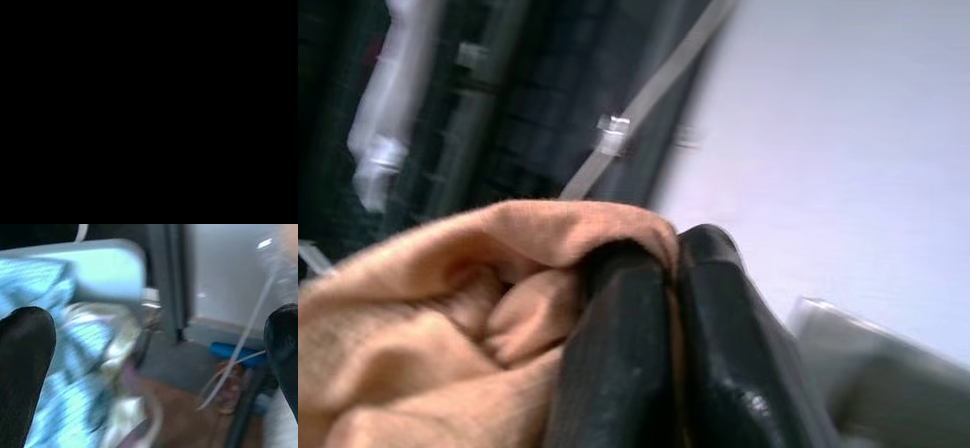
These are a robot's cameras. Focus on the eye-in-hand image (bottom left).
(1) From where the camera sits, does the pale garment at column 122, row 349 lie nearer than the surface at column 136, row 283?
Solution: Yes
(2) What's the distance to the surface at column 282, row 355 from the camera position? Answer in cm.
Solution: It's about 9 centimeters away.
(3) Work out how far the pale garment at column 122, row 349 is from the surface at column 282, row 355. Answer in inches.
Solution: I'd say 10 inches.
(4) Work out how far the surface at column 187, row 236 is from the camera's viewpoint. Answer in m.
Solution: About 0.82 meters.
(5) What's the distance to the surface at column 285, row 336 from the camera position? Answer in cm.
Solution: About 9 centimeters from the camera.
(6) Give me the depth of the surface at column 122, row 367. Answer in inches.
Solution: Its depth is about 13 inches.
